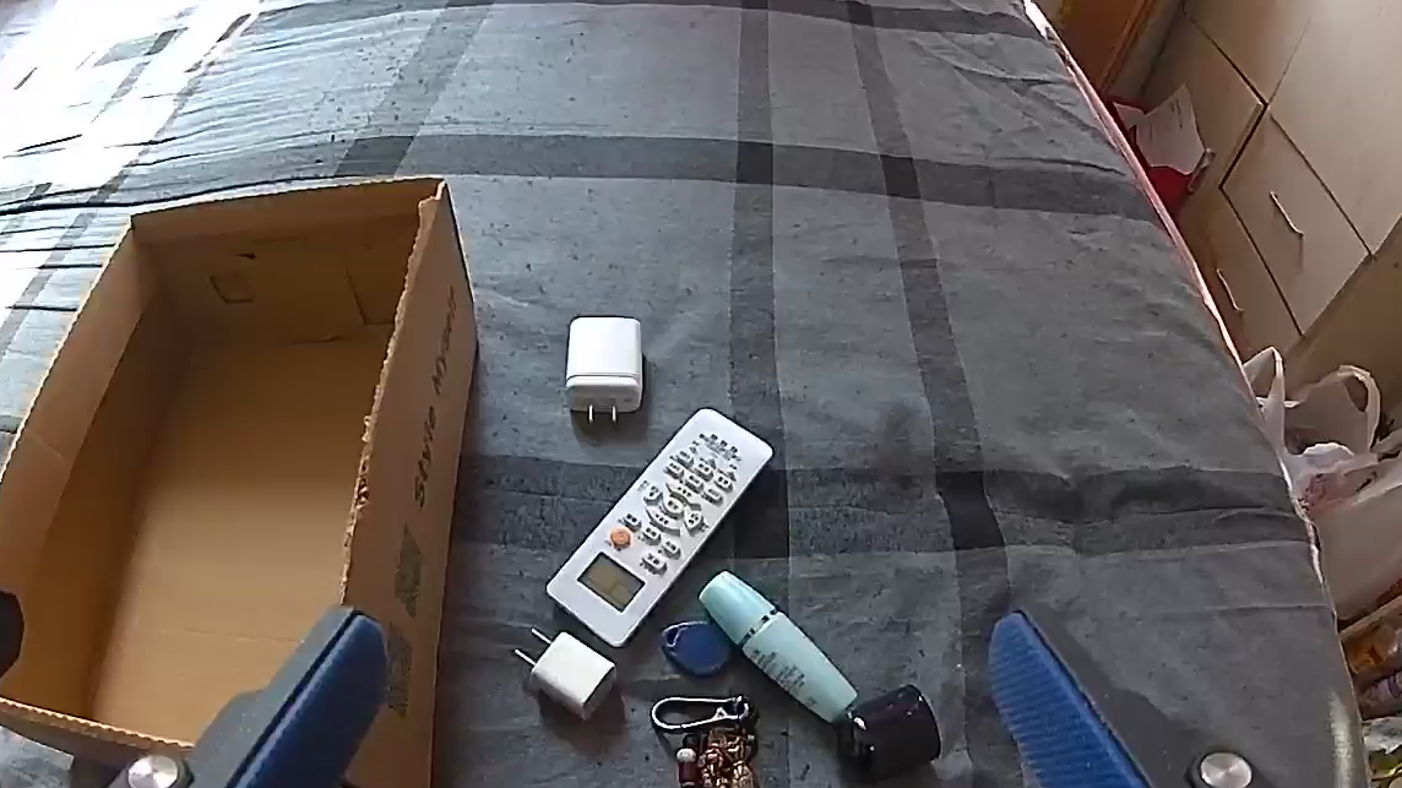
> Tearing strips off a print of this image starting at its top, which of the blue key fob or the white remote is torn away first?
The white remote.
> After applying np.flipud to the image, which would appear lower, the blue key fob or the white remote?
The white remote.
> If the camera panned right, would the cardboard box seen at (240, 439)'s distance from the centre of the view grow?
Yes.
